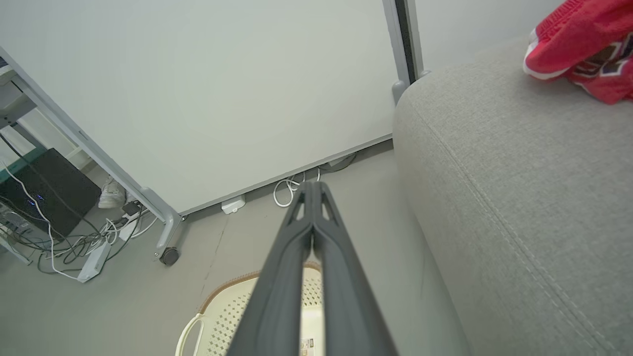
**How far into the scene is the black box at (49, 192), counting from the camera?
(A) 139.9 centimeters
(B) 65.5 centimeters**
A

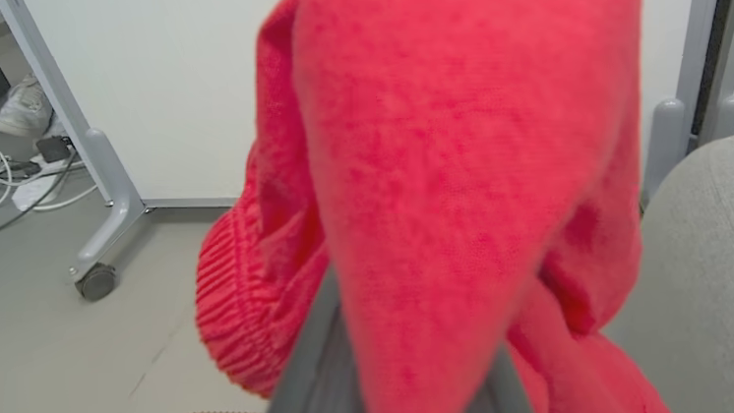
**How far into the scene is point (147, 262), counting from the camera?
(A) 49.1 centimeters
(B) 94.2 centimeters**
B

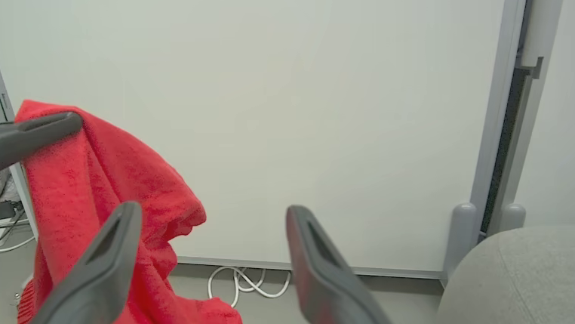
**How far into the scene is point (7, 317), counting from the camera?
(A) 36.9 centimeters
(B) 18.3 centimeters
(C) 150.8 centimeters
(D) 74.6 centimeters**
D

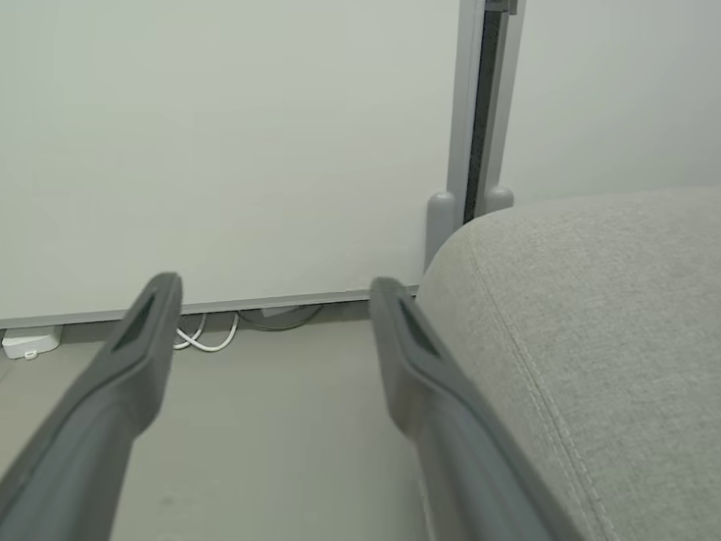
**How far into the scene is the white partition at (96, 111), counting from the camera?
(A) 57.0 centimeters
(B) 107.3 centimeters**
A

